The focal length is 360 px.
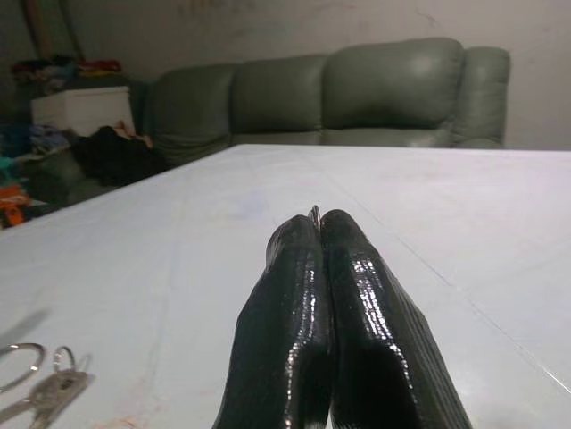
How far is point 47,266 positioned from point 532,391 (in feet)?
1.352

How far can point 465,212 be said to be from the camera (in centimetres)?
40.3

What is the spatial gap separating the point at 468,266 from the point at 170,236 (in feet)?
1.002

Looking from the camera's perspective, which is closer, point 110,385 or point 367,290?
point 367,290

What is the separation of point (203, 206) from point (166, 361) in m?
0.292

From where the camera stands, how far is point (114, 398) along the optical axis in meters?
0.203

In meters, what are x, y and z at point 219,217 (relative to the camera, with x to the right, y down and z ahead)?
(-0.079, 0.008, 0.452)

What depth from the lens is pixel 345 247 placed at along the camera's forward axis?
75 millimetres

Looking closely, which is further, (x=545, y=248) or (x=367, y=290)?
(x=545, y=248)

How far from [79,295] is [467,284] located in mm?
319

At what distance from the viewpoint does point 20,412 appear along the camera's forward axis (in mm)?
199

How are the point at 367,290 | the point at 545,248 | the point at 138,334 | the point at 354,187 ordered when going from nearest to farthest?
the point at 367,290, the point at 138,334, the point at 545,248, the point at 354,187

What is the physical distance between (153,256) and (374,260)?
335 millimetres

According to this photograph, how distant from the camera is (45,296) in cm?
31.4

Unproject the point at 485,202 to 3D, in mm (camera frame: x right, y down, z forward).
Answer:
(239, -10, 425)

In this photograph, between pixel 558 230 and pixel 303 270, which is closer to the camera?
pixel 303 270

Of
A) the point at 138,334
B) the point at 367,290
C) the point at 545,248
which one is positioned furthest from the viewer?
the point at 545,248

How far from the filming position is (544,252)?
311mm

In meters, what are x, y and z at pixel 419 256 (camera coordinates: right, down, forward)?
(0.122, 0.041, 0.322)

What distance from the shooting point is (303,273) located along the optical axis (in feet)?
0.221

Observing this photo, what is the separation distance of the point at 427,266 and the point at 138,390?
0.234 meters

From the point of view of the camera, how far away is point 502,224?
36.7 centimetres

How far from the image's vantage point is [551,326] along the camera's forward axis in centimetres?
22.8
